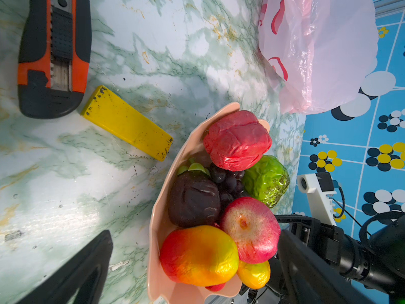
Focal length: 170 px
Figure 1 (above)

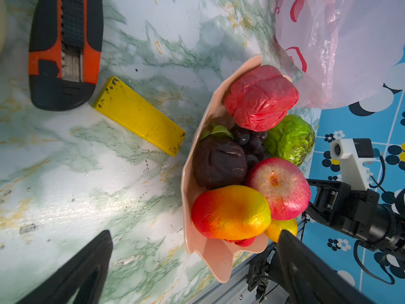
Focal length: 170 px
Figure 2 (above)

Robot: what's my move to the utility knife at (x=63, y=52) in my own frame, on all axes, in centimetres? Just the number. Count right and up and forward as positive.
[-8.8, 8.6, 6.9]
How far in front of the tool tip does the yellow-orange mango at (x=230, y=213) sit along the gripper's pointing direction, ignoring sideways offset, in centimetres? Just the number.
4.0
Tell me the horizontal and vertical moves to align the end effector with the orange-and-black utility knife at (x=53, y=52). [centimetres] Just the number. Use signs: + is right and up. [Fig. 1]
[-9.7, 8.6]
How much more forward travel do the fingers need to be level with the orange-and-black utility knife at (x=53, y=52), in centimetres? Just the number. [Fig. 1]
7.2
